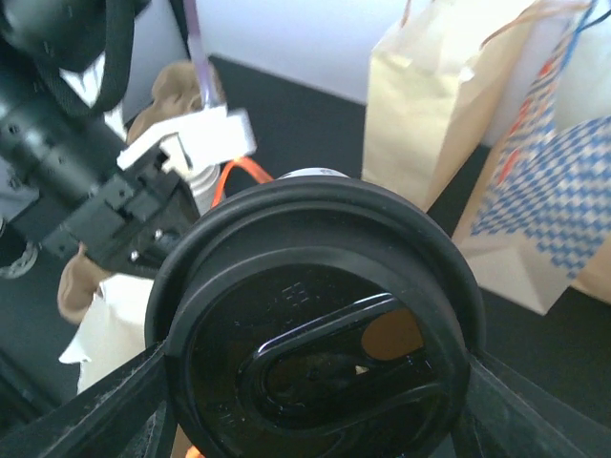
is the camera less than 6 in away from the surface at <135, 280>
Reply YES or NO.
NO.
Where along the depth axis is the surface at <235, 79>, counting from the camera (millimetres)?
837 mm.
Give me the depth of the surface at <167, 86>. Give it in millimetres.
666 mm.
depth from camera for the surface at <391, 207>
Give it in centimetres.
8.6 cm.
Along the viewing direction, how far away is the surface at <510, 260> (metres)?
0.498 m.
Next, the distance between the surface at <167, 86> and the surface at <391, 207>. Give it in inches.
26.9 in.
